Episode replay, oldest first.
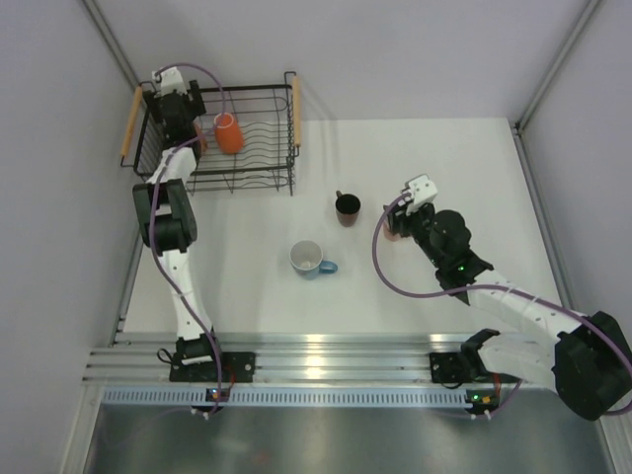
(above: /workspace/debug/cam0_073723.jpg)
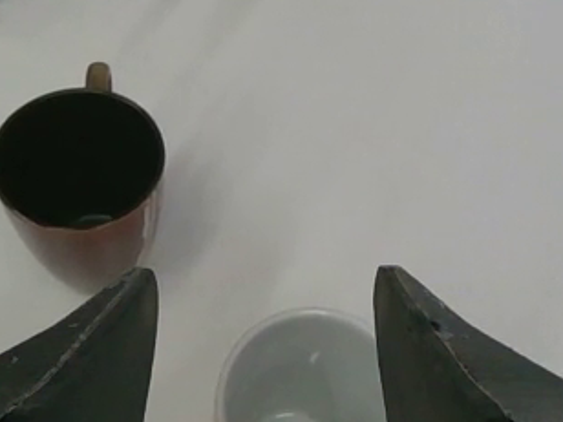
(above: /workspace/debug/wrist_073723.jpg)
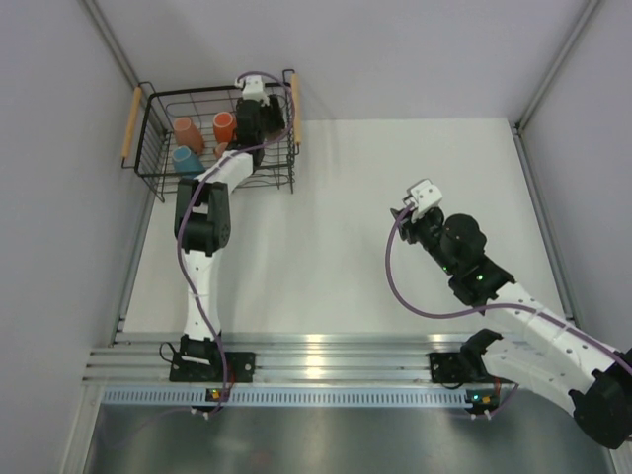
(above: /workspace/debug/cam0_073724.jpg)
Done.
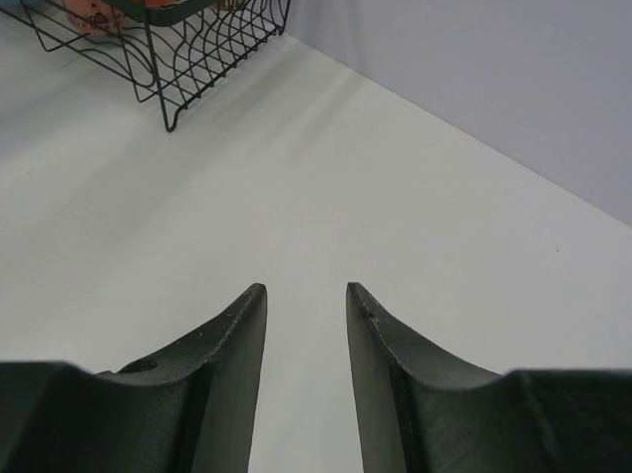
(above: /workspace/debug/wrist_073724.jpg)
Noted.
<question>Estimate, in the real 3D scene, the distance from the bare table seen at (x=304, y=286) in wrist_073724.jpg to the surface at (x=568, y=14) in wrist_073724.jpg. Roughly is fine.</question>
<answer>42 centimetres</answer>
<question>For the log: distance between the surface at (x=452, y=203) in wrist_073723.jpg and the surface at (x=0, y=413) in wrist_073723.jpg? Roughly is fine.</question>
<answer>34 centimetres</answer>
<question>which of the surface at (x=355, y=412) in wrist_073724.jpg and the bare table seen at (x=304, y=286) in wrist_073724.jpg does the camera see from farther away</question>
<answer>the bare table seen at (x=304, y=286) in wrist_073724.jpg</answer>
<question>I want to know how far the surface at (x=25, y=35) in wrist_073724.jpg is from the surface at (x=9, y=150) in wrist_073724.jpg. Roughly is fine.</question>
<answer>20 centimetres</answer>
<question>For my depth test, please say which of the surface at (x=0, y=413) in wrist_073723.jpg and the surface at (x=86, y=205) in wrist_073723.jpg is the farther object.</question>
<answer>the surface at (x=86, y=205) in wrist_073723.jpg</answer>
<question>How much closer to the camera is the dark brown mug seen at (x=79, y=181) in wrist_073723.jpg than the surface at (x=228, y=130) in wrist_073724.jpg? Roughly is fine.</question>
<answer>16 centimetres</answer>
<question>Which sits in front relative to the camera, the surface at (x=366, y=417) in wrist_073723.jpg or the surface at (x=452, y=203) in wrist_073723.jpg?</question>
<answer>the surface at (x=366, y=417) in wrist_073723.jpg</answer>
